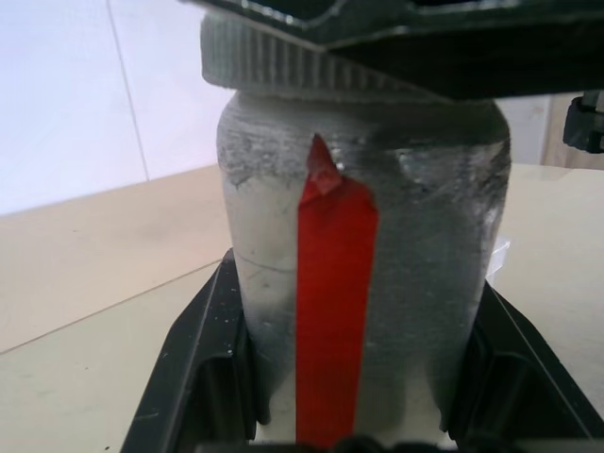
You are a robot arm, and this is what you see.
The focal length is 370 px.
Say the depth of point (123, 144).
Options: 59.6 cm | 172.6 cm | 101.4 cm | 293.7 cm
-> 59.6 cm
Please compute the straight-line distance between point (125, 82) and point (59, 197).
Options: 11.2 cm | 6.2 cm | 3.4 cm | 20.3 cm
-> 20.3 cm
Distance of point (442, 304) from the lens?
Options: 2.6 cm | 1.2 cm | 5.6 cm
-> 5.6 cm
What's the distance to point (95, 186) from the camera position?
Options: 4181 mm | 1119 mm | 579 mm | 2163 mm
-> 579 mm
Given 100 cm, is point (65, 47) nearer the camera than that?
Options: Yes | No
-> Yes
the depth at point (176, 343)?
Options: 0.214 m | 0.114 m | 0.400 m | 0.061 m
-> 0.061 m
